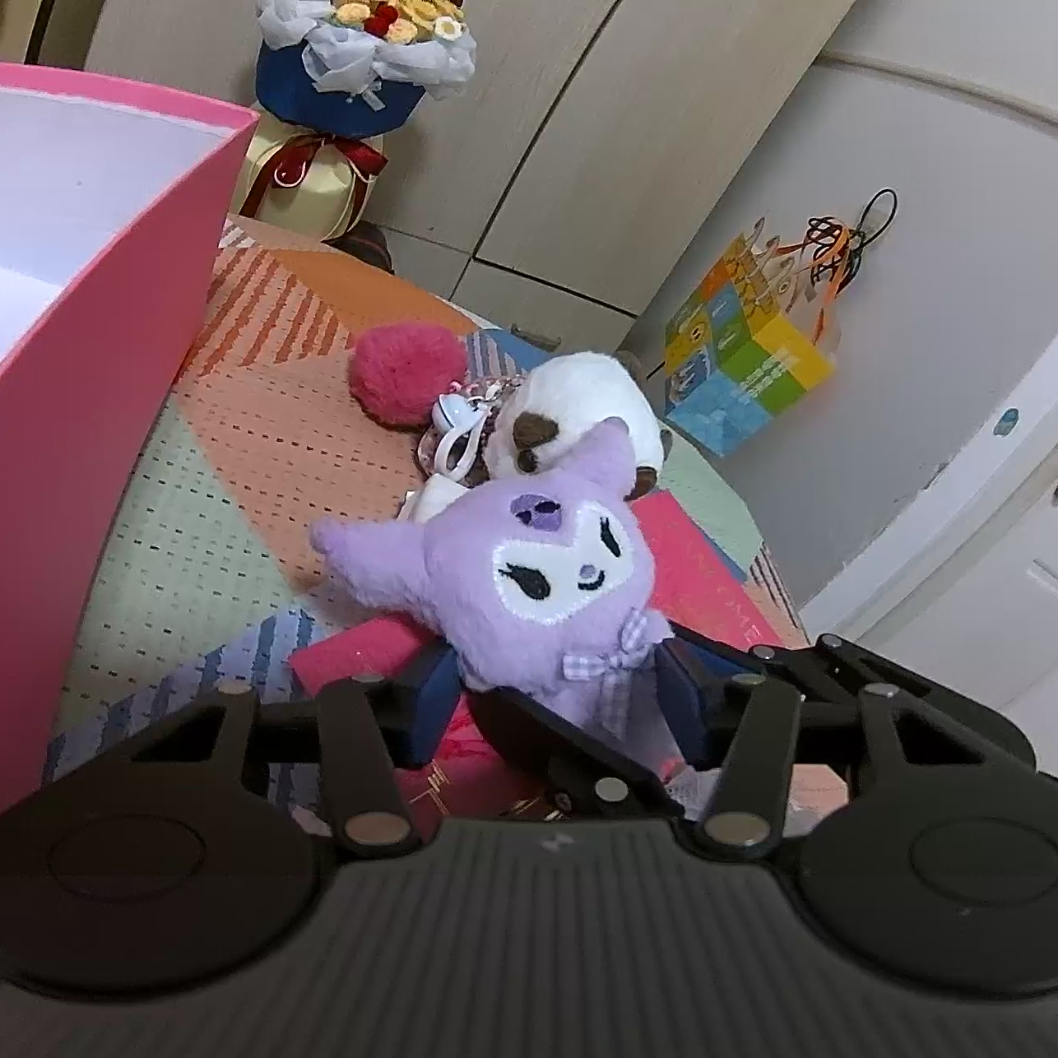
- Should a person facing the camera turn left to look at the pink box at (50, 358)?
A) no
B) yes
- A
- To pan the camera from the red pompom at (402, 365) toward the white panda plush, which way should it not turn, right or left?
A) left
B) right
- A
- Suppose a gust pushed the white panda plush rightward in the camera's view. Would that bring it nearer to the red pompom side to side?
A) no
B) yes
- A
